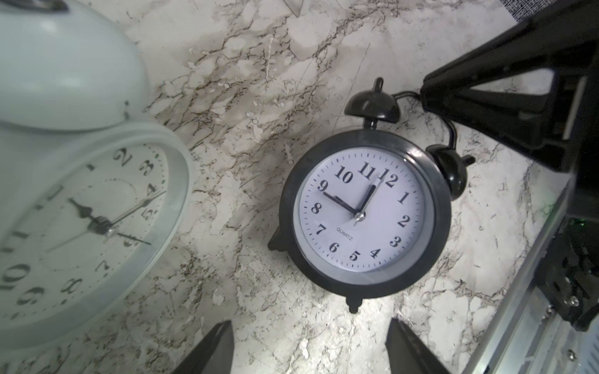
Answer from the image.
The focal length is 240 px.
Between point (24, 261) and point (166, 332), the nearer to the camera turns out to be point (24, 261).
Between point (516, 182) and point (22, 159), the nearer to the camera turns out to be point (22, 159).
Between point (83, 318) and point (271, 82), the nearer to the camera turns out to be point (83, 318).
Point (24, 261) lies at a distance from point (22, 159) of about 1.8 inches.
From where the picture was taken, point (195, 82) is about 8.1 inches away.
